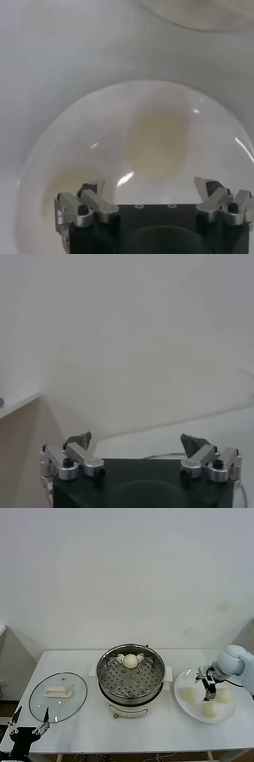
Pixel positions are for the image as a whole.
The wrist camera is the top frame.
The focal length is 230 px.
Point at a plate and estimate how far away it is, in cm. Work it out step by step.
Position in the image: (231, 149)
Edge pixels: (22, 177), (251, 146)
Span in pixels = sqrt((251 - 22)^2 + (177 - 146)^2) = 231 px
Actual span: about 29.2 cm
Distance from the camera = focal length * actual span / span in pixels = 230 * 29.2 / 231 = 29.1 cm
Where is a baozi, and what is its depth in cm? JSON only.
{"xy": [155, 142], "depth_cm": 29.0}
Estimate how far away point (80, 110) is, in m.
0.27
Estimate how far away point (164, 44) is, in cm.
29.3
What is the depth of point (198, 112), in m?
0.29
